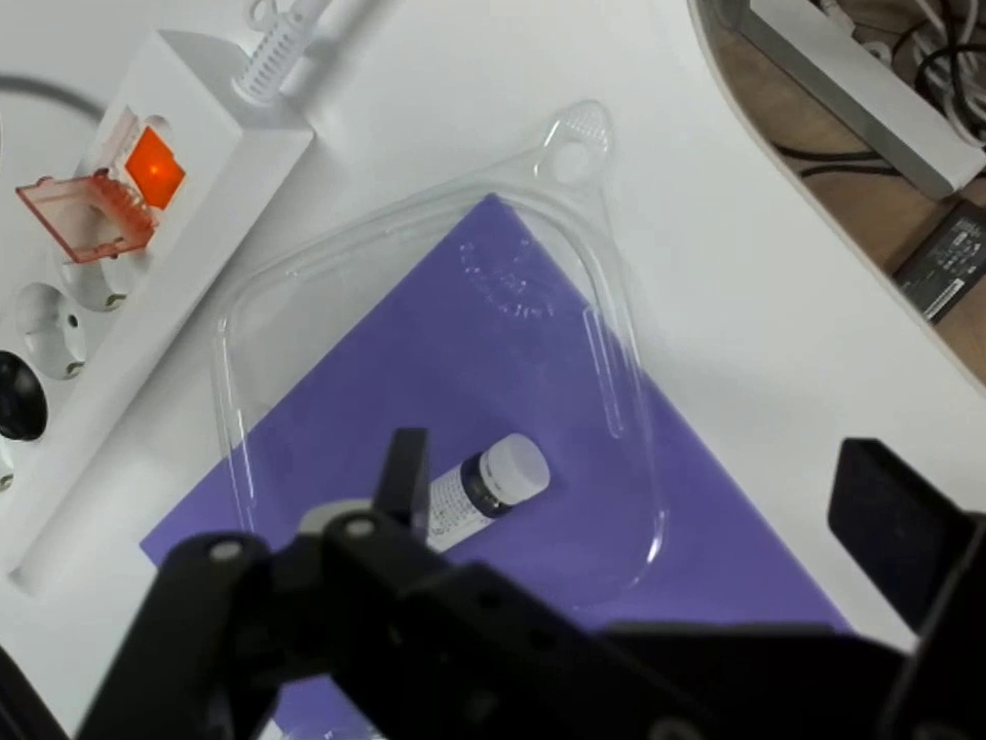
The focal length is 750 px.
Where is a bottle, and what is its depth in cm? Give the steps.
Location: (501, 476)
Opposite edges: (462, 463), (497, 518)
Apparent size = √((497 − 462)² + (518 − 463)²) = 65 px
True size ≈ 2.2 cm
Distance from the camera = focal length × true size / apparent size = 750 × 2.2 / 65 = 25.4 cm
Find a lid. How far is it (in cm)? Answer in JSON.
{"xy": [442, 322], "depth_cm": 27.5}
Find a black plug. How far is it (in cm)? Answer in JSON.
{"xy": [3, 402], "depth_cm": 30.9}
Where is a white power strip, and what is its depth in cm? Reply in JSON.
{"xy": [100, 311], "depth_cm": 28.6}
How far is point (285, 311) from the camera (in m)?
0.30
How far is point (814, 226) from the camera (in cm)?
21.9
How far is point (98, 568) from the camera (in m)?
0.40
